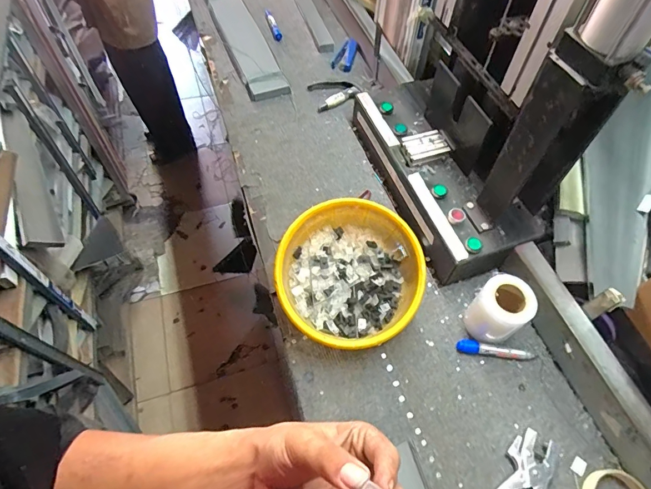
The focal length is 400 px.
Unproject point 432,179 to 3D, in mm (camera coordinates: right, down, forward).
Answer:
(202, -122, 740)

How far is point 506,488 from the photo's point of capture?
1.765 feet

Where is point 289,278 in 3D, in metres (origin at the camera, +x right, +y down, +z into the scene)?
(-0.059, 0.057, 0.662)

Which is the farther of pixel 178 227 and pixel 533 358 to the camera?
pixel 178 227

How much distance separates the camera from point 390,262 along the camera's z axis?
0.671m

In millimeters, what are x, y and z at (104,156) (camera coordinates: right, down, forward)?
(-912, -364, 1671)

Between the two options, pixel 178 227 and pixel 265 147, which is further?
pixel 178 227

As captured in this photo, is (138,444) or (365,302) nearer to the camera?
(138,444)

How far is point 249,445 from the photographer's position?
343 millimetres

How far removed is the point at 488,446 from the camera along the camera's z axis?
1.904 feet

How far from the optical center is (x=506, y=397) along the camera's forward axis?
2.018 ft

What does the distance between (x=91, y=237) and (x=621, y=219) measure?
1268 millimetres

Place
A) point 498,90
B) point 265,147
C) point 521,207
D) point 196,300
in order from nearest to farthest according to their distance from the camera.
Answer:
point 498,90 → point 521,207 → point 265,147 → point 196,300

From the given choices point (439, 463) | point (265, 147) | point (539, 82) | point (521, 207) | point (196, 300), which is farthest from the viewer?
point (196, 300)

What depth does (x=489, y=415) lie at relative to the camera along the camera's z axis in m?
0.602

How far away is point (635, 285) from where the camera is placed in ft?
1.900

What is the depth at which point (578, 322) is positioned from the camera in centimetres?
59.8

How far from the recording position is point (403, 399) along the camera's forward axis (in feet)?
2.010

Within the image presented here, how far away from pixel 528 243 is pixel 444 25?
410 mm

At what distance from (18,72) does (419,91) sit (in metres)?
1.095

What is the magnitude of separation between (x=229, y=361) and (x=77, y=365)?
67.5cm

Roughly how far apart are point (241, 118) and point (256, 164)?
154 mm

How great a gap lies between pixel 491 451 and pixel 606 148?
1.621ft
